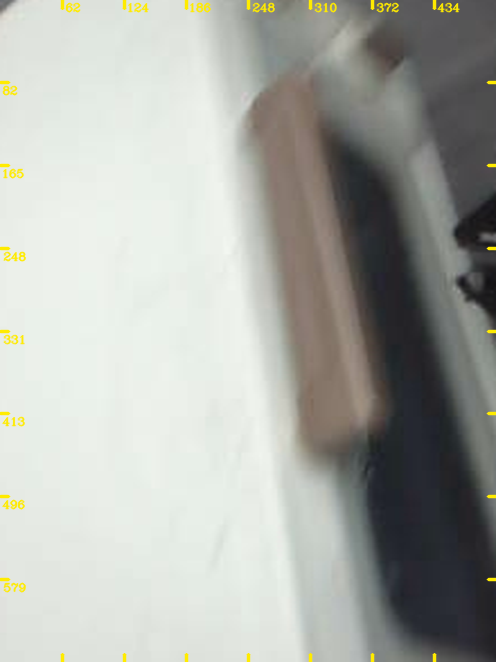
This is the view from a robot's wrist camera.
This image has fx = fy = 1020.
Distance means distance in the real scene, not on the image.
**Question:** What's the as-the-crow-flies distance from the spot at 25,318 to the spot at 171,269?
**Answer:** Approximately 7.6 cm.

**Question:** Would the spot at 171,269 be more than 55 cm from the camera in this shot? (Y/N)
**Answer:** N

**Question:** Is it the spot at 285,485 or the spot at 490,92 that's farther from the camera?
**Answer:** The spot at 490,92 sits farther back.

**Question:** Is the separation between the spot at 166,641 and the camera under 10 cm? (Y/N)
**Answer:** N

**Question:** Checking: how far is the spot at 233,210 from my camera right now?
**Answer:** The camera is 32.0 cm from the spot at 233,210.

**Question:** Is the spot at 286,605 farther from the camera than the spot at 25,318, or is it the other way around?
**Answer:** Looks like the spot at 25,318.

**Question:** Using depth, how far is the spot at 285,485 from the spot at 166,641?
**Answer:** Somewhere around 5.1 cm.

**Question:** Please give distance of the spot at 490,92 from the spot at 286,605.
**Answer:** Roughly 36.4 cm.

